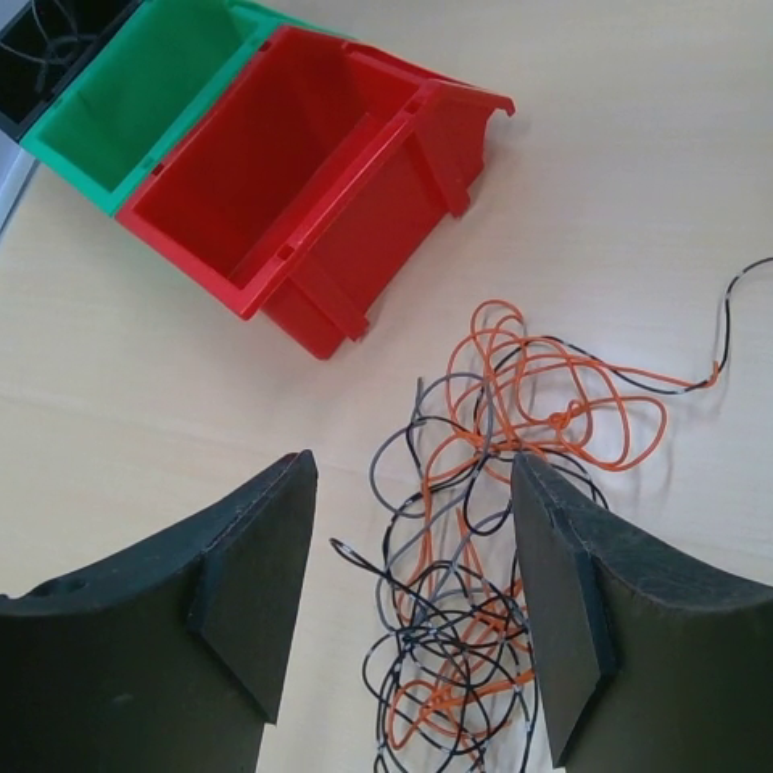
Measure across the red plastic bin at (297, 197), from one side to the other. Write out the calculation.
Actual size ≈ 13.6 cm
Edge pixels: (229, 90), (417, 245)
Size in the image = √((417 − 229)² + (245 − 90)²) = 244 px
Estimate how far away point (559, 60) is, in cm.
37.7
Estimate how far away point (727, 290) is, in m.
0.29
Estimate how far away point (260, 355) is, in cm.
36.8
